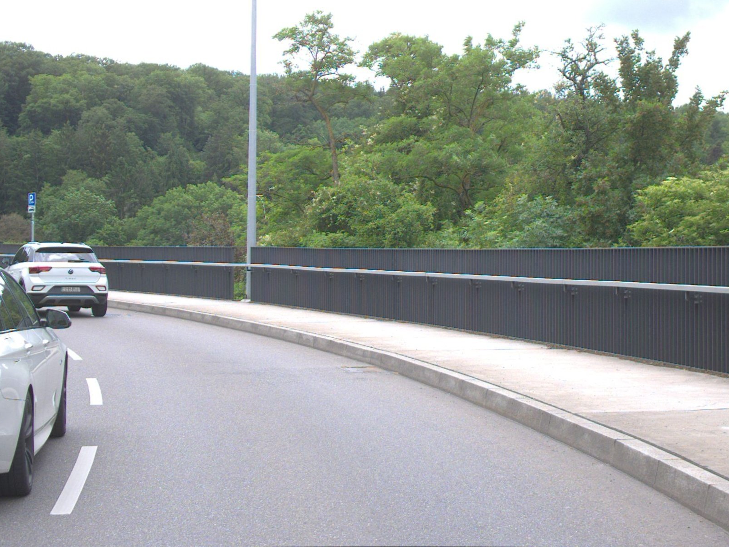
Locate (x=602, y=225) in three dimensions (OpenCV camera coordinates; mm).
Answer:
(4039, -811, 26431)

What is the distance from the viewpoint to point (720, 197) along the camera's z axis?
23347 mm

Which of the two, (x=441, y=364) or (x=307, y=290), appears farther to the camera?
(x=307, y=290)

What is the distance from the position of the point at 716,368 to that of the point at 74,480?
809 centimetres

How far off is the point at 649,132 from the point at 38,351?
1866cm

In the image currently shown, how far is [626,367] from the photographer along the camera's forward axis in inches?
686

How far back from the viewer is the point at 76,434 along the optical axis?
42.2ft

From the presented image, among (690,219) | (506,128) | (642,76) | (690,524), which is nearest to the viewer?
(690,524)

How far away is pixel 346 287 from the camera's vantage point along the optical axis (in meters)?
31.8

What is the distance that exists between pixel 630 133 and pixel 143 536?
22315mm

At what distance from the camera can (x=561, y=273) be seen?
2138 centimetres

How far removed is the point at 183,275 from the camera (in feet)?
139

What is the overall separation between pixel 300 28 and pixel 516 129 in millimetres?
7465

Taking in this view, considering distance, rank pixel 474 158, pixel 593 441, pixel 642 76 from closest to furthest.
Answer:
pixel 593 441 → pixel 642 76 → pixel 474 158

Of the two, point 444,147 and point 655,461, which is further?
point 444,147

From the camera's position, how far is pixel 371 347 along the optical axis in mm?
21068

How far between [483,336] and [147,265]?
904 inches

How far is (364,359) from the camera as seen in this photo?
20.9 m

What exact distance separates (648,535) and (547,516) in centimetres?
74

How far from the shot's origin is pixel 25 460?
903 cm

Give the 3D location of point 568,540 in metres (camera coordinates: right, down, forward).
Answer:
(1.07, 1.39, 8.16)

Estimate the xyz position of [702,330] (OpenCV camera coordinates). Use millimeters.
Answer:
(3628, 609, 16689)

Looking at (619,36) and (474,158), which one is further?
(474,158)
